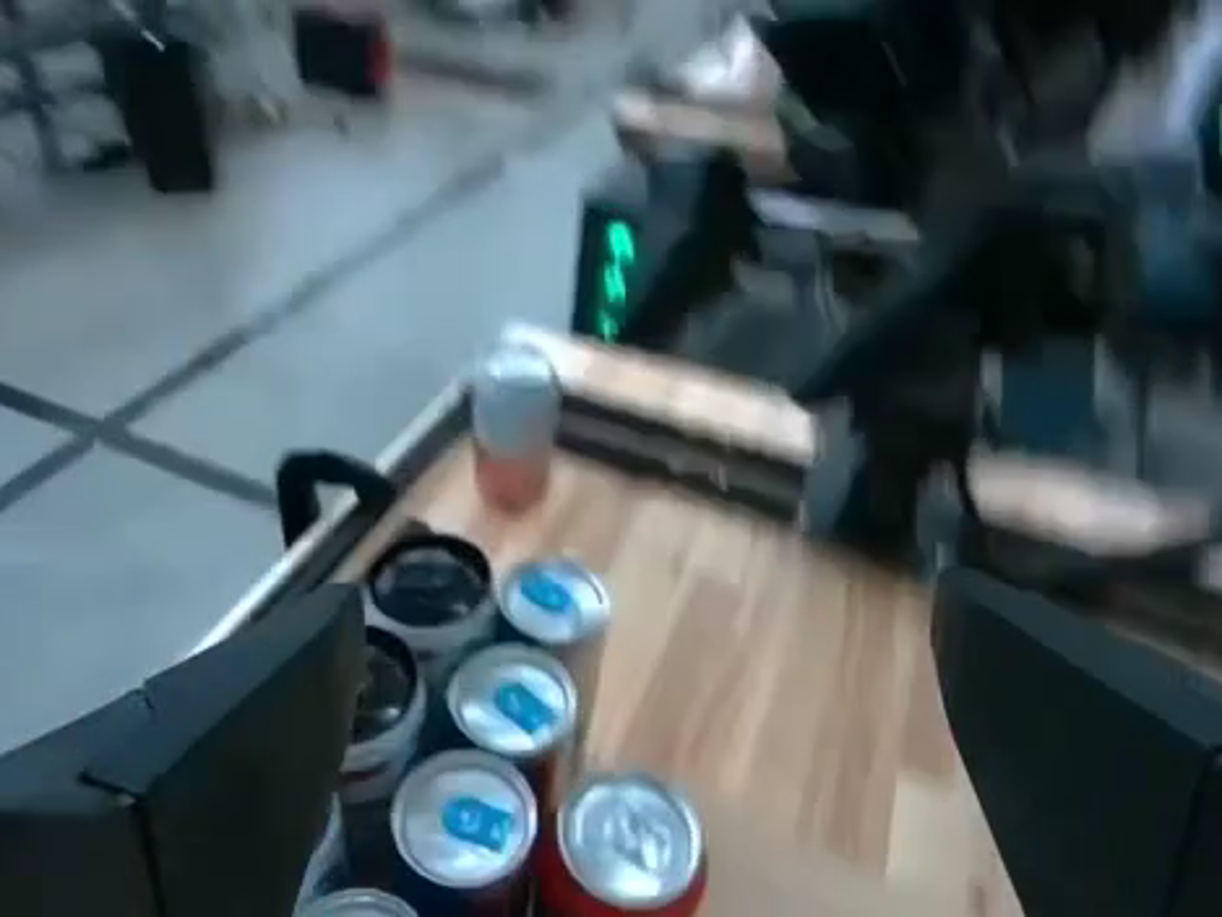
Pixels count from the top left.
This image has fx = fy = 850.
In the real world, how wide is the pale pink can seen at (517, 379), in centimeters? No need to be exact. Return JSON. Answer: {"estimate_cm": 7}
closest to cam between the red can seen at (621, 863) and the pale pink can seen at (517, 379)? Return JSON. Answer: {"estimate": "red can"}
